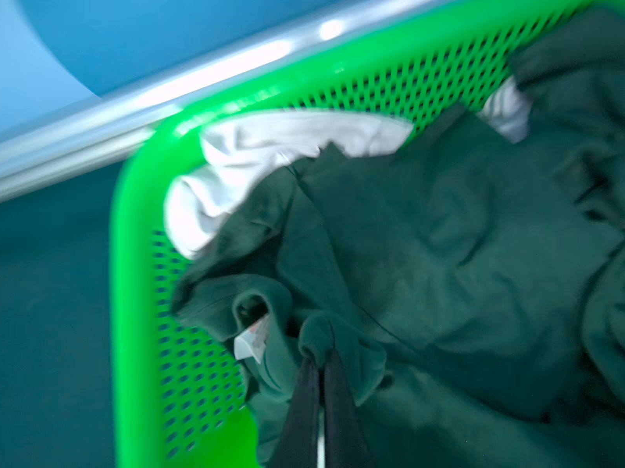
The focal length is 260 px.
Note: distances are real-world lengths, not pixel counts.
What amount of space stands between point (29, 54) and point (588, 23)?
35.9cm

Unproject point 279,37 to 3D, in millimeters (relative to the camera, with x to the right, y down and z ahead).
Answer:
(-23, -126, 173)

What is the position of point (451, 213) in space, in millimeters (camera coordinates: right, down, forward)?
(92, -13, 172)

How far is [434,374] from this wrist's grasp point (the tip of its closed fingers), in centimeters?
10.5

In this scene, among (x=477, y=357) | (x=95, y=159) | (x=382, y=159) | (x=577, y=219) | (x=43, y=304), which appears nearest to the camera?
(x=577, y=219)

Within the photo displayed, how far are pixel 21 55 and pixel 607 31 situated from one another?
373mm

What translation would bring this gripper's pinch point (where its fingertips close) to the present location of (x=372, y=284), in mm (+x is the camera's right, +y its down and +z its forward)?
(41, -13, 84)

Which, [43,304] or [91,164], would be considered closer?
[91,164]

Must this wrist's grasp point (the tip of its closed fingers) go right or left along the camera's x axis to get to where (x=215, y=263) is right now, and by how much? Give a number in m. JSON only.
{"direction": "left", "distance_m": 0.065}

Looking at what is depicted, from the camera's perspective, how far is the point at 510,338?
16.0 centimetres

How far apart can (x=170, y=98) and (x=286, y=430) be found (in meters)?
0.217

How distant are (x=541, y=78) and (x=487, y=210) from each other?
0.277ft

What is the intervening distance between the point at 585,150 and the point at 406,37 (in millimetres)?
114

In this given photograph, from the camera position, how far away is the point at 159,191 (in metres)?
0.176

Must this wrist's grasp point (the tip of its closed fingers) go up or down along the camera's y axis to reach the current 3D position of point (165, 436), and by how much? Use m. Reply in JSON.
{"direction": "down", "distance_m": 0.061}

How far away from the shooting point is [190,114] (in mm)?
163

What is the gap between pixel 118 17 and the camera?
0.172 m

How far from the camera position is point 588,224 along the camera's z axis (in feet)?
0.459

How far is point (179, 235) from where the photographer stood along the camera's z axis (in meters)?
0.181

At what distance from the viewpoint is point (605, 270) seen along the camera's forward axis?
144 mm

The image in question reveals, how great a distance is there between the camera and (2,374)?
293 mm

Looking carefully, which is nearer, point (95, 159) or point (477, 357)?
point (477, 357)

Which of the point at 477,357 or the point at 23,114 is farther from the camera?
the point at 23,114

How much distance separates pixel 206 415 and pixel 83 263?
0.226 m

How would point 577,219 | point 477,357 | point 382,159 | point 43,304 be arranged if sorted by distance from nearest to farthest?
1. point 577,219
2. point 477,357
3. point 382,159
4. point 43,304

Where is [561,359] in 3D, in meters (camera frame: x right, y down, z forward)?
(0.145, 0.068, 0.155)

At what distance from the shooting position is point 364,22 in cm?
16.6
